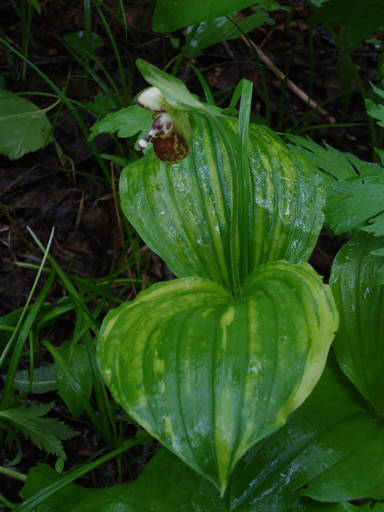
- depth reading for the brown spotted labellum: 20.7 cm
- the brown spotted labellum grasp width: 1.8 cm
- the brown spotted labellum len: 2.7 cm
